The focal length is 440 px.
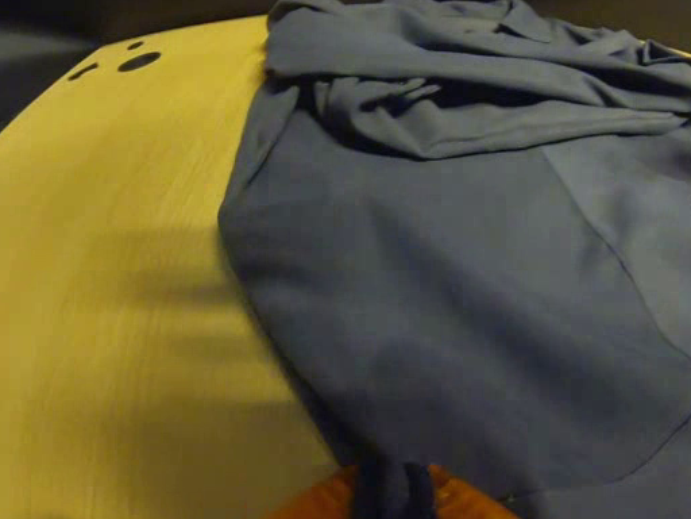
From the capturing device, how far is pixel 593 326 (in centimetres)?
15.5

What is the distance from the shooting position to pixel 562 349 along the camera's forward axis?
0.15 meters

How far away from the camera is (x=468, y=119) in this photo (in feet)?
0.81

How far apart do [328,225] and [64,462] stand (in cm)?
18.2

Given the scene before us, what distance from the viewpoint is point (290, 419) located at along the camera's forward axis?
0.15 metres

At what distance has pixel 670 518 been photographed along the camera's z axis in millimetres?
95

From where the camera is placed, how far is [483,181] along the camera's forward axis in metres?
0.22

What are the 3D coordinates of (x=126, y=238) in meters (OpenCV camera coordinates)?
(-0.129, -0.016, 0.231)

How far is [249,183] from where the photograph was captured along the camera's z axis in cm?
24.4

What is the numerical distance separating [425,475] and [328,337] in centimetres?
7.3

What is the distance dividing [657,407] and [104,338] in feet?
0.82

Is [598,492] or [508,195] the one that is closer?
[598,492]

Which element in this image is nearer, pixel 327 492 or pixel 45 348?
pixel 327 492

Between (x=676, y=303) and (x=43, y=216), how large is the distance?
1.282 feet

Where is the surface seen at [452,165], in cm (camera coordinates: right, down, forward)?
(5.9, -6.1, 23.4)

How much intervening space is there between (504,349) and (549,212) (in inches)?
3.74

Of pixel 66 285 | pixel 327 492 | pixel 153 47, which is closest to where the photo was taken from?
pixel 327 492

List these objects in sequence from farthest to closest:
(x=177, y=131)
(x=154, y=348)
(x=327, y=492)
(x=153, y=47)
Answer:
(x=153, y=47) > (x=177, y=131) > (x=154, y=348) > (x=327, y=492)

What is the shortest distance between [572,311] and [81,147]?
1.250 feet

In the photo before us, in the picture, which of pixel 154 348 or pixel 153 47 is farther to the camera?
pixel 153 47

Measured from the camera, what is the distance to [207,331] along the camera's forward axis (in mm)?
182

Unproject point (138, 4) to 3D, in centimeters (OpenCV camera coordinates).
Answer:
(-28.8, -38.8, 43.3)

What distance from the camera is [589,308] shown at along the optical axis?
0.532ft
